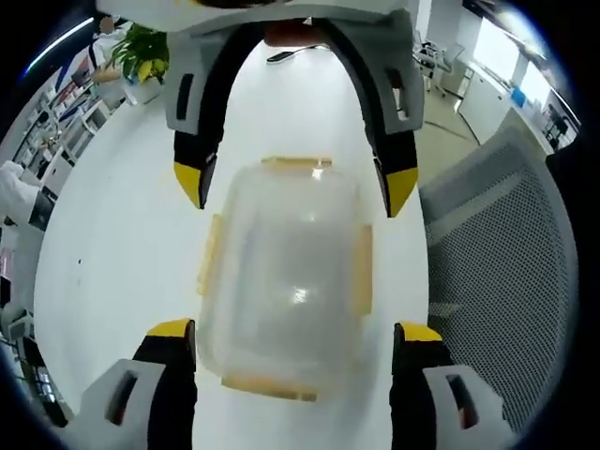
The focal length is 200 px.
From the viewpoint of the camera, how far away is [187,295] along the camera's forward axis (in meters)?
0.191

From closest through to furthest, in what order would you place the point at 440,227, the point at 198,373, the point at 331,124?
the point at 198,373, the point at 440,227, the point at 331,124

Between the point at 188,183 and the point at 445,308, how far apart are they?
0.919 feet

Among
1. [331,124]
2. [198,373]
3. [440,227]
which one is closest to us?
[198,373]

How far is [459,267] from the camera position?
175 millimetres

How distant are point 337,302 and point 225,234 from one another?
142 millimetres

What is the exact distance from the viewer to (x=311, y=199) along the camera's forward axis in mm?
231

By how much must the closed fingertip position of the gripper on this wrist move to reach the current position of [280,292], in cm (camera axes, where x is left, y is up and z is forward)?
(1.4, -1.0, 6.5)

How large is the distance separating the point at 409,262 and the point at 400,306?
5.0cm

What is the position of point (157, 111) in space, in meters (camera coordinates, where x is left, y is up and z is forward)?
(0.408, 0.353, 0.391)

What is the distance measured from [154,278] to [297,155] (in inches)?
10.00

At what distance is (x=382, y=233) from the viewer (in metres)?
0.210

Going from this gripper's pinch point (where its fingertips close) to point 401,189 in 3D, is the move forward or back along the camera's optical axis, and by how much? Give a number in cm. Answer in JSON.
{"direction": "back", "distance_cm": 2.1}

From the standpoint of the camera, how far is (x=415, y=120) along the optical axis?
0.235 ft

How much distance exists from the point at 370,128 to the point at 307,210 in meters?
0.145

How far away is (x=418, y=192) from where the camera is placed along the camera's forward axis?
235 mm

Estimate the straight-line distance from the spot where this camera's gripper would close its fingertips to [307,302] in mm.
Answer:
64

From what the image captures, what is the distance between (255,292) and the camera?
191 mm

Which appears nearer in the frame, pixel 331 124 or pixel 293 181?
pixel 293 181

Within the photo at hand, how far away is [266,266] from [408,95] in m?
0.188

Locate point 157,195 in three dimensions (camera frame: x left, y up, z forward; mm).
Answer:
(220, 57, 253)

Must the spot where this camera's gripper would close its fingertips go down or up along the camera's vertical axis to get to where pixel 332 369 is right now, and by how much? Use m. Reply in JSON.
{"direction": "down", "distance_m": 0.083}

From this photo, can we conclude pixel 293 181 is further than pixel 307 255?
Yes

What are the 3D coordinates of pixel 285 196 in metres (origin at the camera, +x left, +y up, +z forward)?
(0.015, 0.042, 0.234)

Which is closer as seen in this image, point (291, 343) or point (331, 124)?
point (291, 343)

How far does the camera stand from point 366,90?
68 millimetres

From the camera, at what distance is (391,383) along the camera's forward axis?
143mm
